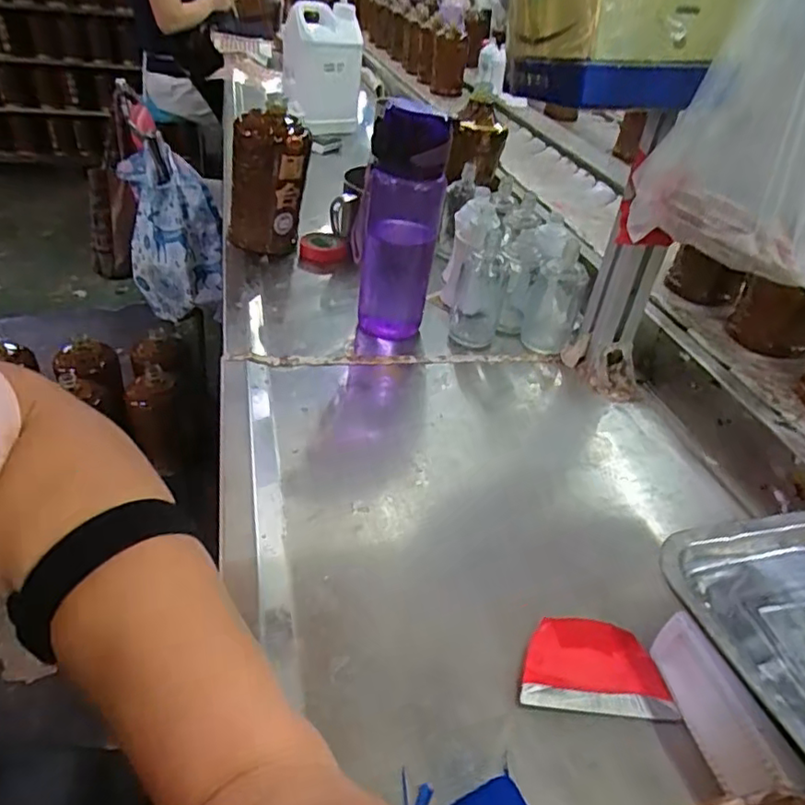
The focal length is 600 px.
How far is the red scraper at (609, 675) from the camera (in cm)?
36.2
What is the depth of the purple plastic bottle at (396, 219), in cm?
60.8
